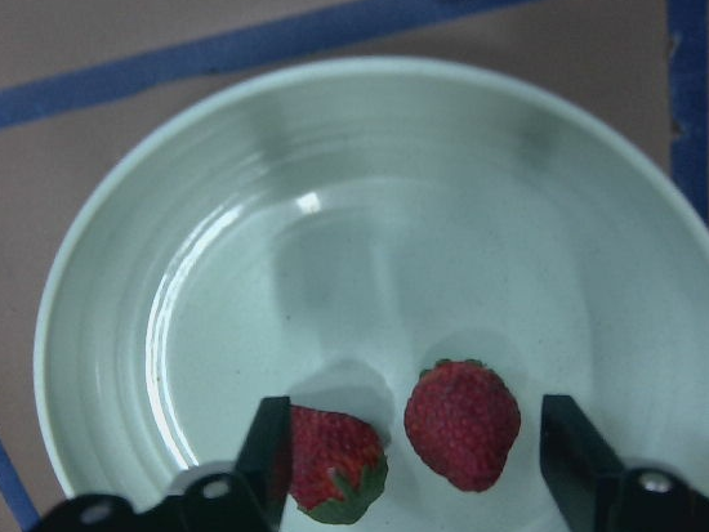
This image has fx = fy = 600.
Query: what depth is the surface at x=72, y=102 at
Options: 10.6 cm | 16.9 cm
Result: 16.9 cm
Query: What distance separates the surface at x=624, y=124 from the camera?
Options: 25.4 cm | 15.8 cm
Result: 15.8 cm
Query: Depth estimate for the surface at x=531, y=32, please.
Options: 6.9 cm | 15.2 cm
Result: 15.2 cm
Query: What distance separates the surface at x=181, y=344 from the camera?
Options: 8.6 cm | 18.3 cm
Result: 18.3 cm
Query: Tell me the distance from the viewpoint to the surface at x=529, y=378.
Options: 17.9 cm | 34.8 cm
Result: 17.9 cm
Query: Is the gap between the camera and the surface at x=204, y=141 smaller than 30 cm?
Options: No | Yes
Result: Yes
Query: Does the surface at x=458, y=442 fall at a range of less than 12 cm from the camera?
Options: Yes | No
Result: No
